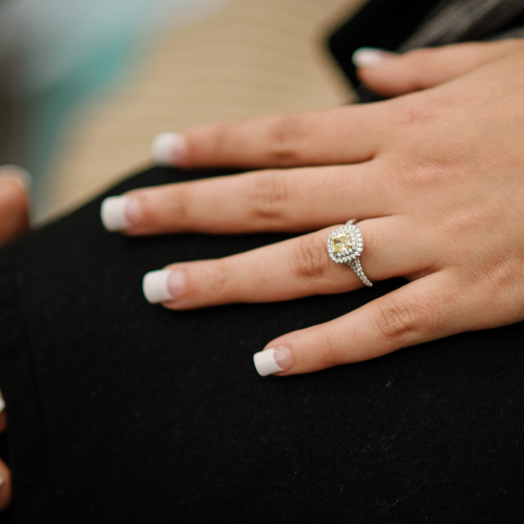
1. What distance is the engagement ring from the camera at? (Unit: millimetres)
Approximately 172mm.
2. Please give distance of the point at column 37, row 410 from the engagement ring at column 348, row 248. (Unit: millimetres)
Approximately 106mm.
3. The point at column 409, row 193 is how far from the camera? (Unit: millimetres)
Approximately 177mm.
4. what depth is the point at column 477, row 357 at
(Unit: millimetres)
Approximately 172mm.
5. Let me know the depth of the point at column 498, row 78. (Unit: millimetres)
Approximately 177mm.
6. Checking: how far is the point at column 409, row 193 from the point at column 498, row 78? (Unit: millimetres)
Approximately 42mm.
7. depth from camera for the point at column 37, row 410
(Unit: millimetres)
Approximately 184mm.
